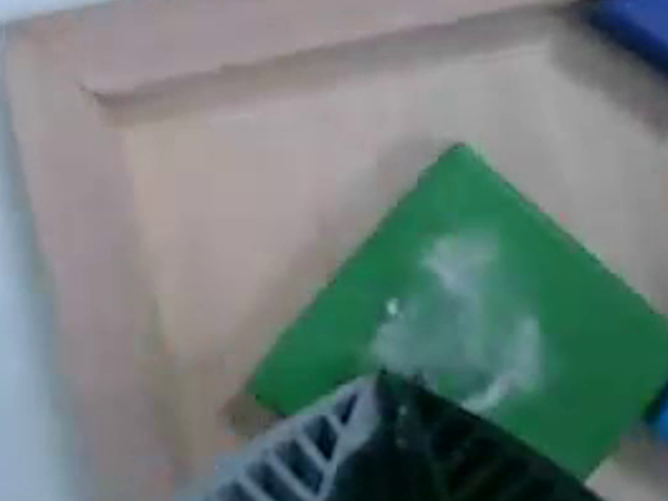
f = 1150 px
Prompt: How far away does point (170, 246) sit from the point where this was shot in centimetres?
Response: about 12 cm

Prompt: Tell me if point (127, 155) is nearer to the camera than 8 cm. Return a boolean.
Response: false

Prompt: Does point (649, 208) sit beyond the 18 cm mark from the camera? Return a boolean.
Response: false

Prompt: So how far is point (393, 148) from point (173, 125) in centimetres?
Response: about 2 cm

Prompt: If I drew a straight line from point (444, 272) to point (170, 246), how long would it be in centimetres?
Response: about 3 cm

